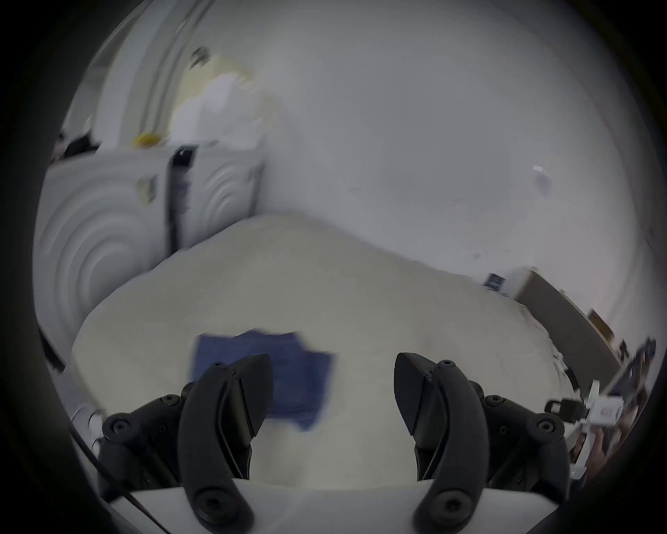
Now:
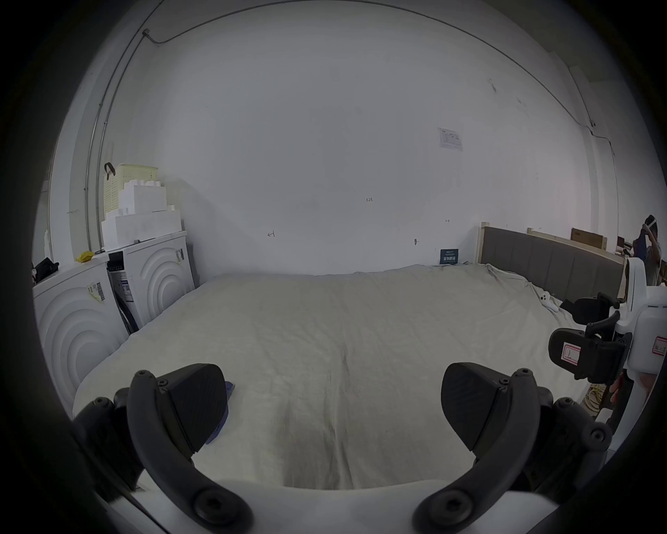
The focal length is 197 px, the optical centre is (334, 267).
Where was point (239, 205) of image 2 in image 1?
[331, 148]
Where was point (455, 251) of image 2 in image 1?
[501, 280]
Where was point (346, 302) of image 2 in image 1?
[419, 290]
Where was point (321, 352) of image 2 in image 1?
[409, 337]
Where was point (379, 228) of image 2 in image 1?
[453, 230]
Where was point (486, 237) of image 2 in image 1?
[530, 280]
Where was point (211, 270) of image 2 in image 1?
[275, 202]
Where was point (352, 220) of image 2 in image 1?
[435, 211]
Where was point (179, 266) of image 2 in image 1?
[244, 186]
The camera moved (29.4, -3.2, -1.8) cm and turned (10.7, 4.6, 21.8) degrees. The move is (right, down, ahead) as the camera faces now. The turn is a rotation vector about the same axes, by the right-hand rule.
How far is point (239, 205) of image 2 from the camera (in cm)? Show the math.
In image 1: (331, 148)
Lens distortion: too large to triangulate
Estimated depth ≈ 116.5 cm
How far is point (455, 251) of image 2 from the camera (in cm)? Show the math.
In image 1: (501, 280)
Lens distortion: too large to triangulate
Estimated depth ≈ 135.2 cm
